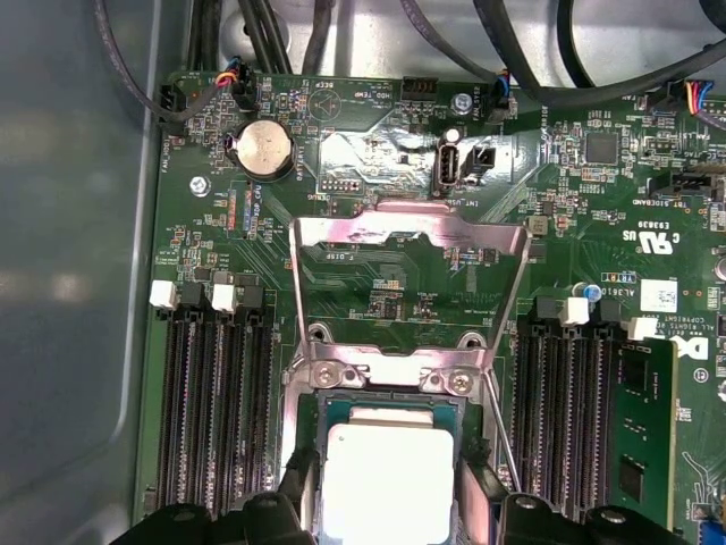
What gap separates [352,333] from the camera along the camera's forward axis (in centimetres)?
16.3

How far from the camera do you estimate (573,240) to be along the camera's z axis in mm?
163

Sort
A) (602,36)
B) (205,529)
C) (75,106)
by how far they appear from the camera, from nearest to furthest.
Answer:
(205,529)
(75,106)
(602,36)

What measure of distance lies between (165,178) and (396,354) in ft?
0.35

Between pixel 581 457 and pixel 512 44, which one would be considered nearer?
pixel 512 44

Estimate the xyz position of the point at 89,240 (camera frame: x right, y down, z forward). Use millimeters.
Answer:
(-81, -11, 133)

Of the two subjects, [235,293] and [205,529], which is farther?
[235,293]

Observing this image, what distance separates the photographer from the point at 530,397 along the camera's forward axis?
158 mm

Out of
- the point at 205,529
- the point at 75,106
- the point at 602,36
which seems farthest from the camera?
the point at 602,36

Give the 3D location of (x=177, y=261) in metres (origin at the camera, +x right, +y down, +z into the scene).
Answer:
(-0.068, -0.006, 0.165)

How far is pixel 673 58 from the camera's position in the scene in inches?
7.04

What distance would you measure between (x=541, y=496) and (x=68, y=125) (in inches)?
7.39

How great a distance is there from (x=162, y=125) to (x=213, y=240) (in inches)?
1.76

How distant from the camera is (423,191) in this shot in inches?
6.49

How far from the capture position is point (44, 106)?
0.11m

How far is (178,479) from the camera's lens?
0.523ft

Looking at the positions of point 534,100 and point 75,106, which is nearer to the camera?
point 75,106

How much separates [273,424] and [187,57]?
0.491 ft

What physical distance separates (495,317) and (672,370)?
0.06 metres

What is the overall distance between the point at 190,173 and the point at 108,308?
0.06 meters

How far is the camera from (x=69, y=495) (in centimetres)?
13.0

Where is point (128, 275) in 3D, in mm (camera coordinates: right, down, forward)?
(-81, -1, 156)

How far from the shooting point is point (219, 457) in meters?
0.16
